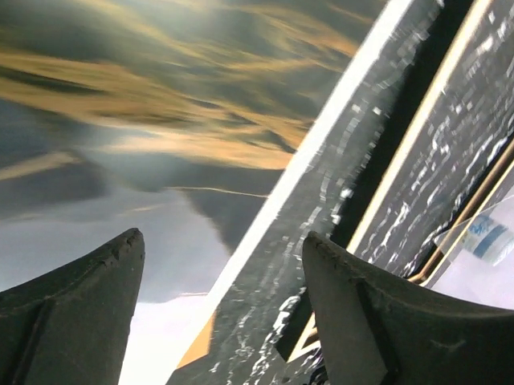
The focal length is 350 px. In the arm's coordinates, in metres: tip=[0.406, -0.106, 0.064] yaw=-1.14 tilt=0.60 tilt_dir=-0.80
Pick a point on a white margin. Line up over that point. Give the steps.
White margin: at (291, 172)
Spot straight below the gripper: (174, 182)
Offset right in the picture ≈ 0.085 m
Offset up in the picture ≈ -0.027 m (measured in the arm's xy plane; from this camera angle, the point appears above the landing spot)
Picture right, in the arm's axes = (cos(yaw), sin(yaw)) = (cos(-1.14), sin(-1.14)) = (0.418, -0.909)
Picture up, in the arm's axes = (-sin(yaw), cos(yaw)) = (0.909, 0.418)
Move = offset right * picture right + offset up * picture up = 0.085 * (0.418, -0.909) + (-0.027) * (0.909, 0.418) = (0.011, -0.089) m
Goal = tip + move = (0.406, -0.106) + (0.011, -0.089) = (0.417, -0.195) m
Distance to move = sqrt(0.011^2 + (-0.089)^2) = 0.090 m
Already lined up (within 0.02 m)? 0.090 >= 0.02, so no
